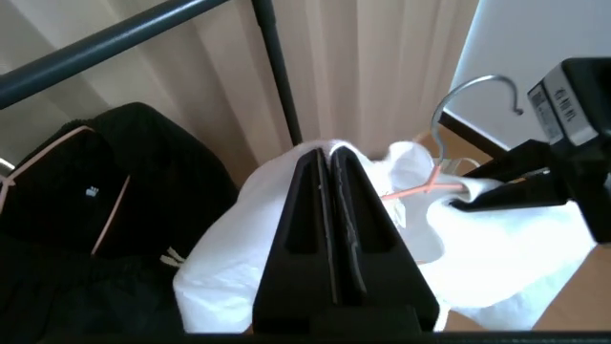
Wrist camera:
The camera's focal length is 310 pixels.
<question>Checking: how far is pixel (31, 172) from my camera right now (mm)? Answer in a sentence.</question>
<answer>From the viewpoint of this photo, pixel (31, 172) is 336 millimeters away.</answer>
<question>Give me the range from the camera to pixel (108, 241). In mm, please. Answer in a sentence.</question>
<answer>Pixel (108, 241) lies at roughly 428 millimeters from the camera.</answer>
<question>What's the as-the-crow-flies distance from pixel (78, 308) to pixel (108, 241) (mm)? Answer in a sentence.</question>
<answer>The distance of pixel (78, 308) from pixel (108, 241) is about 94 millimeters.</answer>
<question>Looking at this photo, what's the depth of pixel (125, 301) (mm)? Answer in a sentence.</question>
<answer>Measured from the camera, pixel (125, 301) is 412 millimeters away.</answer>
<question>Estimate the camera's range to pixel (78, 308). In mm, please. Answer in a sentence.</question>
<answer>The estimated depth of pixel (78, 308) from the camera is 358 millimeters.</answer>
<question>Estimate how far from the lens pixel (112, 300) is. In mm, please. Answer in a sentence.</question>
<answer>In this image, the depth of pixel (112, 300) is roughly 396 millimeters.</answer>
